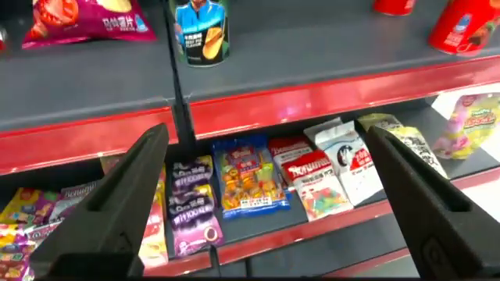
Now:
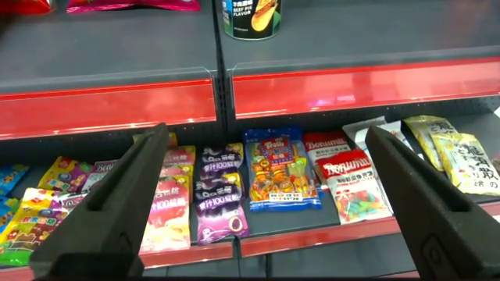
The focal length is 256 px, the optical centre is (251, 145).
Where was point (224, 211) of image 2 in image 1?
[199, 222]
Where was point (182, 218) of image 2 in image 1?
[157, 234]
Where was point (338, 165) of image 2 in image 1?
[302, 167]
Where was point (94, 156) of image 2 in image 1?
[60, 183]
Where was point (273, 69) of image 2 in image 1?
[225, 94]
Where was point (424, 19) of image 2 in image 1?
[351, 39]
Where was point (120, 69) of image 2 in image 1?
[84, 103]
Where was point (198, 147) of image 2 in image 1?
[168, 163]
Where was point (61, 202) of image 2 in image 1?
[27, 235]
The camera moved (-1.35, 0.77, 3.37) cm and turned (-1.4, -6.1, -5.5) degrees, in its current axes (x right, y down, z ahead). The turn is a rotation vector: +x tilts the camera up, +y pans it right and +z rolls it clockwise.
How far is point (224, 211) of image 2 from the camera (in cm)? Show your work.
In image 1: (199, 222)
Lens distortion: small
Without the rotation = (199, 222) rotated by (1.4, 6.1, 5.5) degrees = (220, 210)
Disparity in x = 220 - 224 = -4 px, too small to triangulate
Estimated depth ≈ 56.9 cm
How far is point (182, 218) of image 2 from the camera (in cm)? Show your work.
In image 1: (157, 234)
Lens distortion: small
Without the rotation = (157, 234) rotated by (1.4, 6.1, 5.5) degrees = (180, 216)
Disparity in x = 180 - 182 = -2 px, too small to triangulate
Estimated depth ≈ 55.6 cm
